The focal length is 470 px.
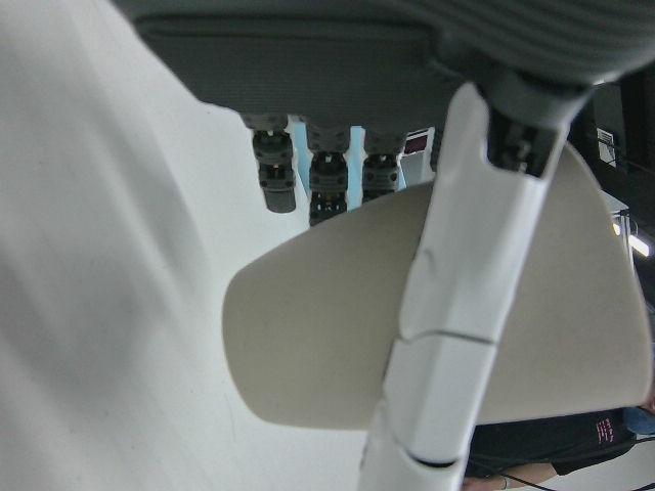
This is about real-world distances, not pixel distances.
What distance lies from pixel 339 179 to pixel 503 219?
0.120 meters

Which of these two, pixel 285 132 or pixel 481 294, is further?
pixel 285 132

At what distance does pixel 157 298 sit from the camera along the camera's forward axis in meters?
0.219

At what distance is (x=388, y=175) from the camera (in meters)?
0.197

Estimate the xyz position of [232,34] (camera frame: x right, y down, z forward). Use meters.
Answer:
(-0.015, -0.032, 0.073)

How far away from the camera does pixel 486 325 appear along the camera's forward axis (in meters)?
0.076

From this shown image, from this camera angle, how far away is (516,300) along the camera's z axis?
0.314 feet

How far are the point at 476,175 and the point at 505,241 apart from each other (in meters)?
0.011

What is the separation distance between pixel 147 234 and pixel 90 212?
0.121 feet

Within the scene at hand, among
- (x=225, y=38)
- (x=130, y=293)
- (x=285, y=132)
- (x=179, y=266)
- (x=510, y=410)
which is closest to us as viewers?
(x=225, y=38)

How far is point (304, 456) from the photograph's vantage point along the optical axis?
1.133ft

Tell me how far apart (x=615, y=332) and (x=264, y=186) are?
129 millimetres

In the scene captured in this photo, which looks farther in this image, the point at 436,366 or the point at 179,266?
the point at 179,266

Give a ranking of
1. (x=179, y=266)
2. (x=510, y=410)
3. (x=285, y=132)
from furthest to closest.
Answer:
1. (x=179, y=266)
2. (x=285, y=132)
3. (x=510, y=410)

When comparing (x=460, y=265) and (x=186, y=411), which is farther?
(x=186, y=411)

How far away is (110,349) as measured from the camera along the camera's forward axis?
0.593ft

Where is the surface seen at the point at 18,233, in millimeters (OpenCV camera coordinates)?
(-101, -3, 154)

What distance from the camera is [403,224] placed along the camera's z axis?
111 mm

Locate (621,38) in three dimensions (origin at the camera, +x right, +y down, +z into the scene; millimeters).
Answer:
(35, -24, 56)

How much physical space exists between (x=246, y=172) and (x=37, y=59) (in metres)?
0.206

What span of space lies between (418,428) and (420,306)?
0.021 meters

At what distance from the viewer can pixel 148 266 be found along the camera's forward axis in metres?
0.219

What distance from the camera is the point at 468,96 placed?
0.073 m
